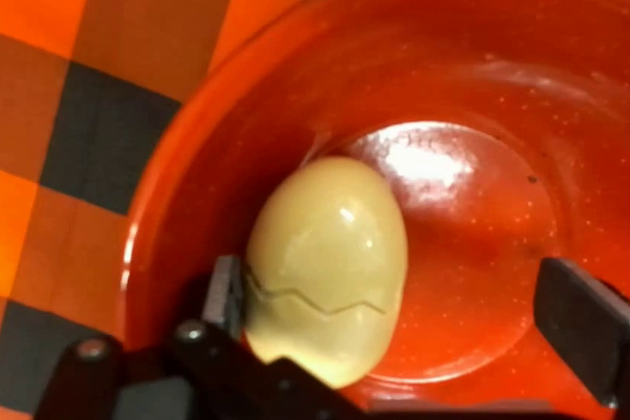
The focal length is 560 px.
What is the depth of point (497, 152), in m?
0.171
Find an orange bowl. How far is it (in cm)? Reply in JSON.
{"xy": [539, 82], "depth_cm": 14.8}
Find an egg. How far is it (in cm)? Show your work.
Location: (327, 242)
Edge pixels: (246, 256), (403, 284)
Apparent span = sqrt((403 - 246)**2 + (284 - 256)**2) = 159 px
Physical span ~ 4.5 cm
Depth = focal length * physical span / apparent span = 560 * 4.5 / 159 = 15.8 cm
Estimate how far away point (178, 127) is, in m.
0.122
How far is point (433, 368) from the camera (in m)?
0.192
